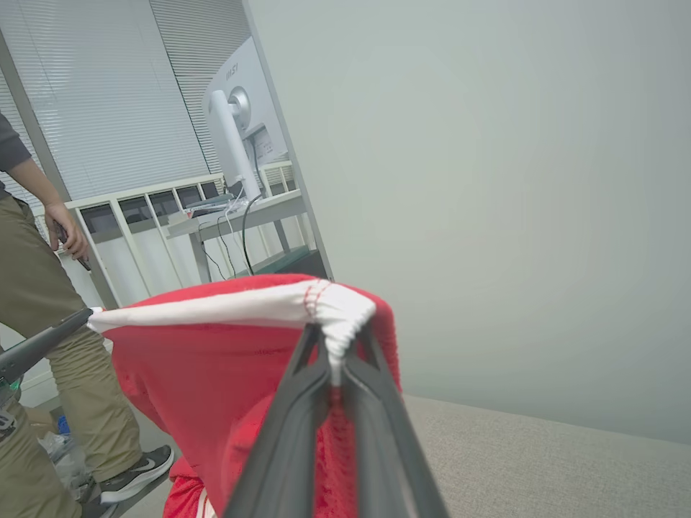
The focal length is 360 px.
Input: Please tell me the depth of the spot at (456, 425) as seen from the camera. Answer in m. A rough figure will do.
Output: 0.48
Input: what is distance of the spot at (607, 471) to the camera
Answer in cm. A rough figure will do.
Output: 35
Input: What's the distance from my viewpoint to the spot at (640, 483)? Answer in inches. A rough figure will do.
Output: 13
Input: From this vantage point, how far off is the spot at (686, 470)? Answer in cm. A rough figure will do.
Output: 33
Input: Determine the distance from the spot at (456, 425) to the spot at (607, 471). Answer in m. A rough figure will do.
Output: 0.18
